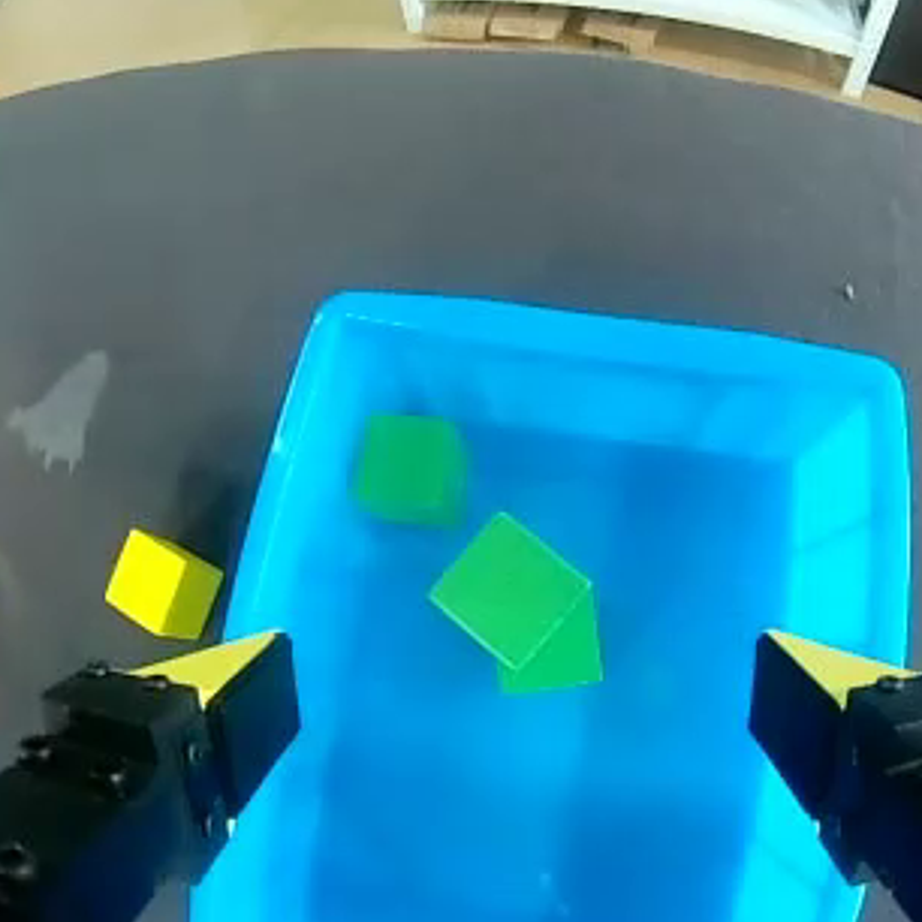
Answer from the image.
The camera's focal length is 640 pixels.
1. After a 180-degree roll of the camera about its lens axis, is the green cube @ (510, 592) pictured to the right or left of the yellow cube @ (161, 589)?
Left
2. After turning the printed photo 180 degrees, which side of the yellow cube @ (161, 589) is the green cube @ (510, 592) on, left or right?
Left
